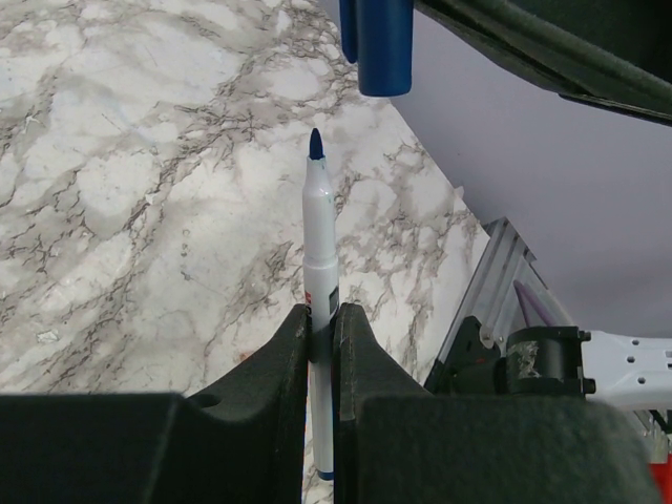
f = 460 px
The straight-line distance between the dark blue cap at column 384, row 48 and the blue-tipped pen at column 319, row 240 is 51 mm.
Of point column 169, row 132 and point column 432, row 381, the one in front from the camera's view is point column 169, row 132.
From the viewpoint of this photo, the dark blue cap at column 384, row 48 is 87 mm away.
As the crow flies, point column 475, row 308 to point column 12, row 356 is 482 mm.
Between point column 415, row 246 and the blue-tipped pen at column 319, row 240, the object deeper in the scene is point column 415, row 246.
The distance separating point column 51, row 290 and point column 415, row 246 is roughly 377 mm.
